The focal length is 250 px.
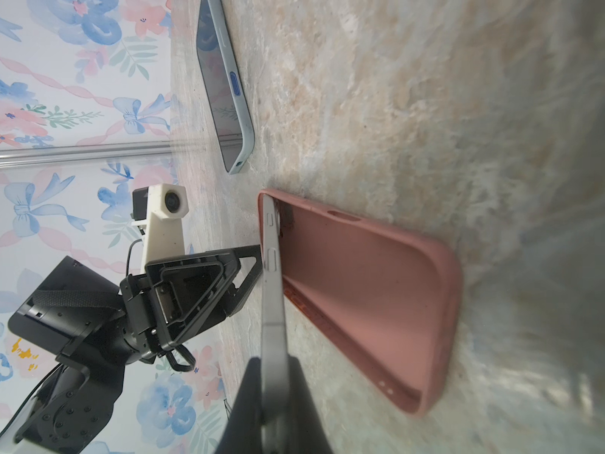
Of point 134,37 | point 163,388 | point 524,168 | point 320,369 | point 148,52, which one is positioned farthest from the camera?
point 163,388

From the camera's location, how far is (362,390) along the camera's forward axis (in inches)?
5.93

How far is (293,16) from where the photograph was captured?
14.3cm

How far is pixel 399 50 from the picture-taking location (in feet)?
0.32

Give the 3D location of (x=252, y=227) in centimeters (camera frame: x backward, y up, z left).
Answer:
(-25.9, -0.1, 5.4)

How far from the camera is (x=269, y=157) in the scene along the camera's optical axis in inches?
7.80

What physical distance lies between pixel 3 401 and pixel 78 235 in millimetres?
362

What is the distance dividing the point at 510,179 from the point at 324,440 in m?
0.08

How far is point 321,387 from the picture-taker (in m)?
0.19

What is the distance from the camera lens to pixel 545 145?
0.07 metres

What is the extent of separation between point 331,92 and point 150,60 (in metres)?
0.57

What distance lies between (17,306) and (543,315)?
2.833 feet

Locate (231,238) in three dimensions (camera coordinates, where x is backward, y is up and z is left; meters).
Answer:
(-0.333, -0.015, 0.097)

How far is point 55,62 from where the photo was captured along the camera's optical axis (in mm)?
436

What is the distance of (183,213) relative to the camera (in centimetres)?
24.9

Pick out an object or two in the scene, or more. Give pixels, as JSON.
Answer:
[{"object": "case", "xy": [372, 290]}]

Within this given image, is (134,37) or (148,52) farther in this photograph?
(148,52)
